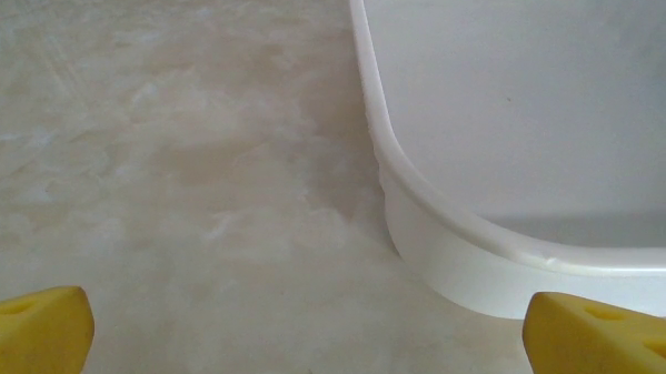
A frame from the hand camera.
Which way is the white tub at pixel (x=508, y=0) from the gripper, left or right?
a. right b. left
a
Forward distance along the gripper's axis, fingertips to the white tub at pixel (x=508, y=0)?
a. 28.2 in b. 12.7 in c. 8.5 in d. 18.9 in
c
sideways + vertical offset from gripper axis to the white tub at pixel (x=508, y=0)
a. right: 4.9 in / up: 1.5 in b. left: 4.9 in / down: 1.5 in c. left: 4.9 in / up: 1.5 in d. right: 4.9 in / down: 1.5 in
a
